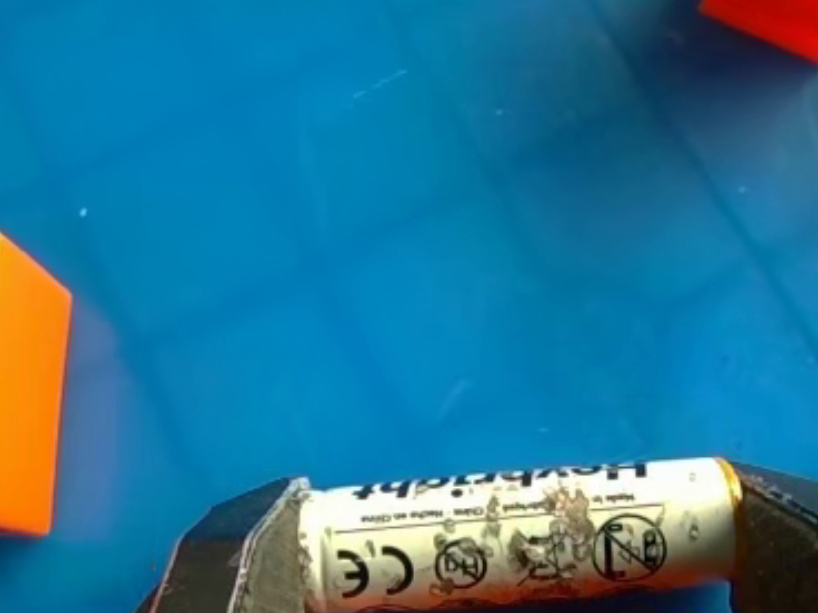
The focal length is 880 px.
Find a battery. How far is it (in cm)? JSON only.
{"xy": [565, 529], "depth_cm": 9.6}
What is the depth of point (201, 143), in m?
0.126
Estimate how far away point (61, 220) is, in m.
0.123
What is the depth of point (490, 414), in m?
0.117
